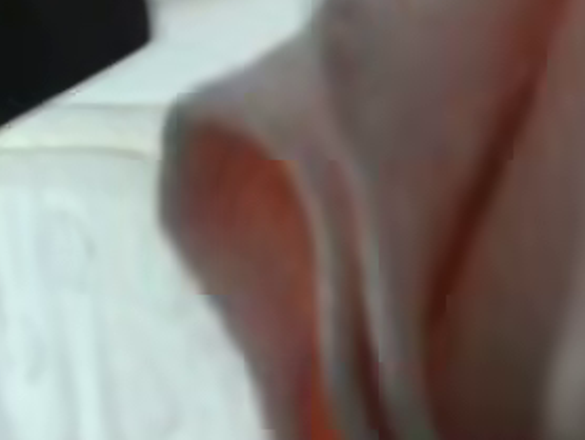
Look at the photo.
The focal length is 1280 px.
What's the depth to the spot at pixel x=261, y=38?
311 mm.
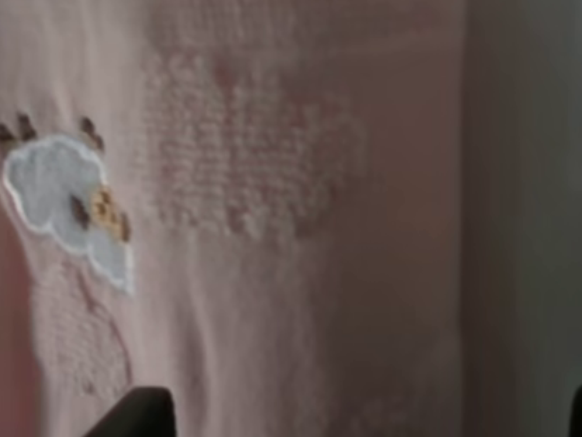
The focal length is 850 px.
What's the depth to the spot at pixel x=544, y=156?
139 mm.
